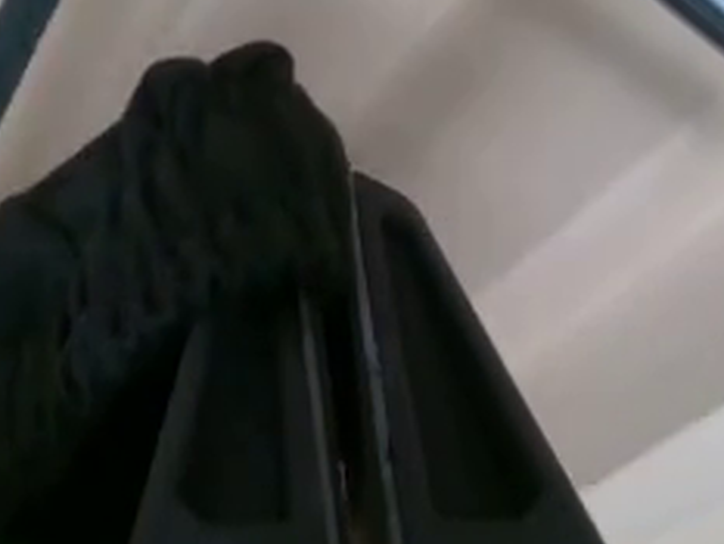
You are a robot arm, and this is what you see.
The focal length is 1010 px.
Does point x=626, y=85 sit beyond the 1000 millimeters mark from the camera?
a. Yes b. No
b.
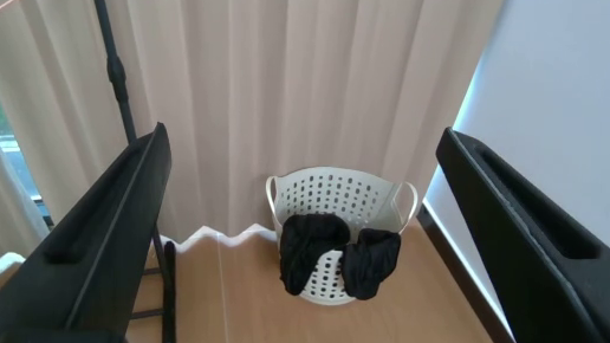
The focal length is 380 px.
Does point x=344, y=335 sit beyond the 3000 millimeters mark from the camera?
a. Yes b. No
b.
